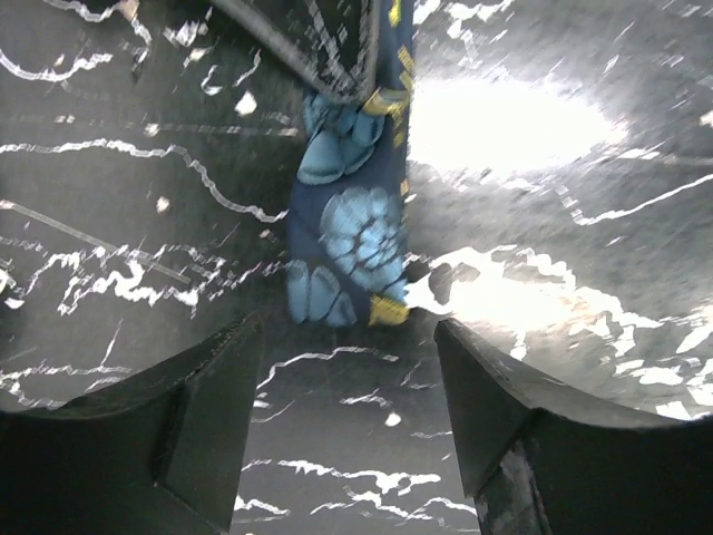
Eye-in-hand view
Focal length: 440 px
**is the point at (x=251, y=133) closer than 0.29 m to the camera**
Yes

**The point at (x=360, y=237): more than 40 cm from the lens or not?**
No

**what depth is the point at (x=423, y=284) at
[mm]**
169 mm

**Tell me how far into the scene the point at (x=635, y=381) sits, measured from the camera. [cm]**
17.7 cm

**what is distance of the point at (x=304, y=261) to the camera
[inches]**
6.5 in

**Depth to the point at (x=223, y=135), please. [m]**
0.156 m

